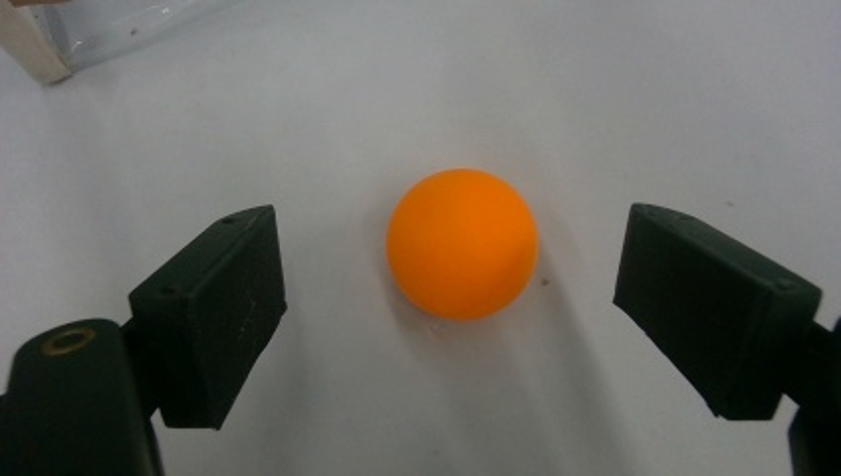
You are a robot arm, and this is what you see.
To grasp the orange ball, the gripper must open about 3.8 centimeters.
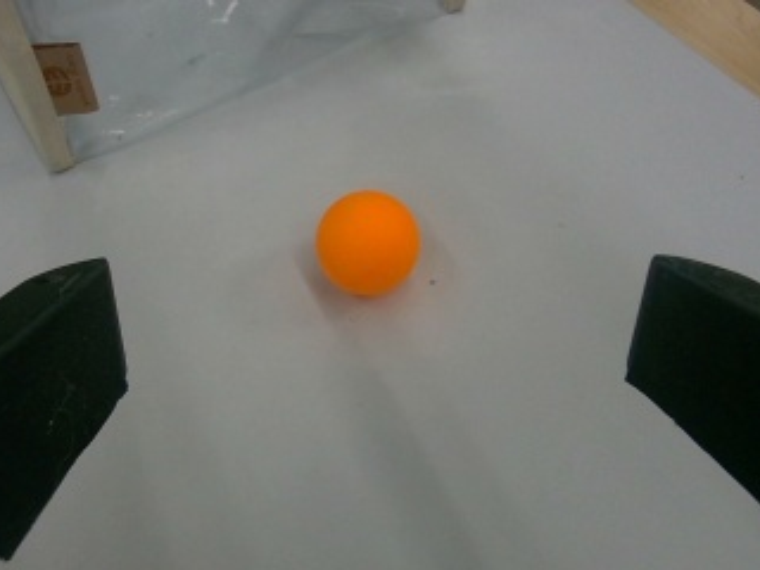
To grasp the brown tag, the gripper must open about 1.8 centimeters.
